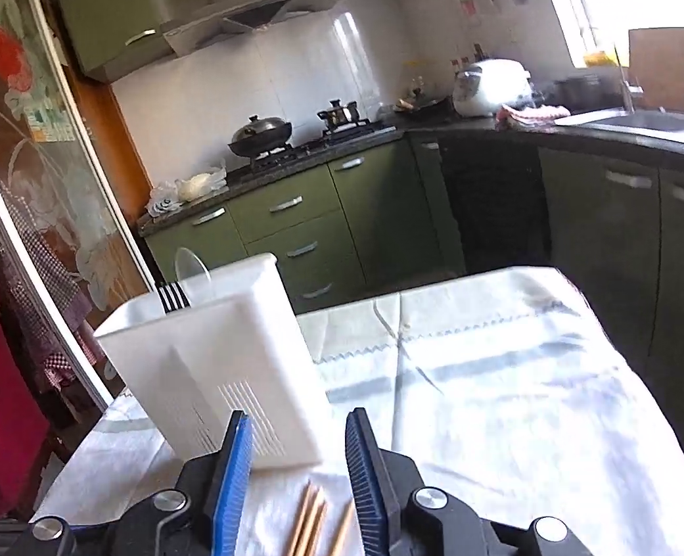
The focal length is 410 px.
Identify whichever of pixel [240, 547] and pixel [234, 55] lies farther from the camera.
pixel [234, 55]
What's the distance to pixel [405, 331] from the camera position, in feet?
1.4
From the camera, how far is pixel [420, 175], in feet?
5.9
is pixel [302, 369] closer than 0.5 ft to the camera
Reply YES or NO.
NO.
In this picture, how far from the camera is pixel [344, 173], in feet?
5.7
